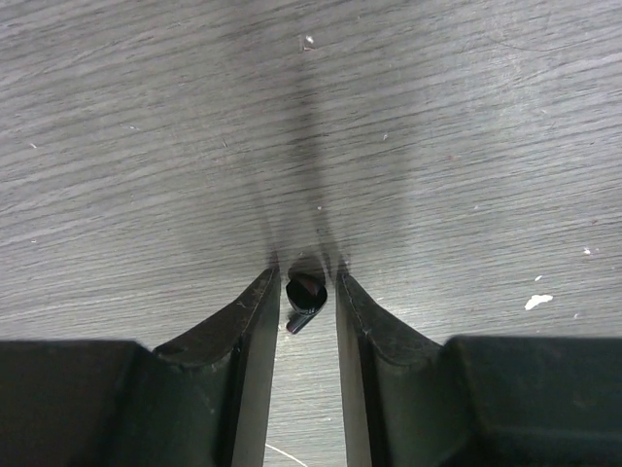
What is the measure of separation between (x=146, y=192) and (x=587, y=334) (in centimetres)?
18.7

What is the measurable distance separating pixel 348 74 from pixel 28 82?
0.095 metres

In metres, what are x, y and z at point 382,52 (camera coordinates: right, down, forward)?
(0.019, -0.050, 0.103)

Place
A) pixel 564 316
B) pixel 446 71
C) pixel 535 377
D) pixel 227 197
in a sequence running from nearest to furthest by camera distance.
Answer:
pixel 535 377 < pixel 446 71 < pixel 227 197 < pixel 564 316

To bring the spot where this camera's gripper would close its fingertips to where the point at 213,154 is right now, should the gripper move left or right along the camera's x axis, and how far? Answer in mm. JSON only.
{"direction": "left", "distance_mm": 29}

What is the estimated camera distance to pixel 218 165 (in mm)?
125

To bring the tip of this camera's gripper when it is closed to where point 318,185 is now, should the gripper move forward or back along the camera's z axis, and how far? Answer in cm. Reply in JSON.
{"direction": "back", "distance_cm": 2.2}

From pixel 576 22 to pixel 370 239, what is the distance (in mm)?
84

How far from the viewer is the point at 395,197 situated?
0.128 metres

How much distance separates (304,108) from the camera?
11.3cm

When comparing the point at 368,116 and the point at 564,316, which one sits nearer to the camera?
the point at 368,116

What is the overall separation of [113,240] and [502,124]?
5.55 inches

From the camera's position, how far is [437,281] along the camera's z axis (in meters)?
0.149

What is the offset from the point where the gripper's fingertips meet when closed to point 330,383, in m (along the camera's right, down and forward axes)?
(0.012, 0.057, 0.041)

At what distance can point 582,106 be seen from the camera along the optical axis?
10.8 centimetres

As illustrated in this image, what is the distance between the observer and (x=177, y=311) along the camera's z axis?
0.544 ft

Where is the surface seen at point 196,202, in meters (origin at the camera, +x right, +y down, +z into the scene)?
(-0.040, -0.011, 0.133)

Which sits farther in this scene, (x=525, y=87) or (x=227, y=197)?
(x=227, y=197)

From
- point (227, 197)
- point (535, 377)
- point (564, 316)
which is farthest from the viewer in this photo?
point (564, 316)

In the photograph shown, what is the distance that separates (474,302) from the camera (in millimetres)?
154

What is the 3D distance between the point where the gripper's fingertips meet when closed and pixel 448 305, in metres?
0.060

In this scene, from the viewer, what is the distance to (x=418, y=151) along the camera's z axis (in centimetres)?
11.9

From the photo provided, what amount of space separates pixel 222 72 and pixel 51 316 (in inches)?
5.54

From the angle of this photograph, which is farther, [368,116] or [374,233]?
[374,233]

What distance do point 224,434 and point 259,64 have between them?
3.61 inches

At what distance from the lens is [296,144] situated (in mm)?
119

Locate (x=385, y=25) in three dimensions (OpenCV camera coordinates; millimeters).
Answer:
(19, -55, 99)
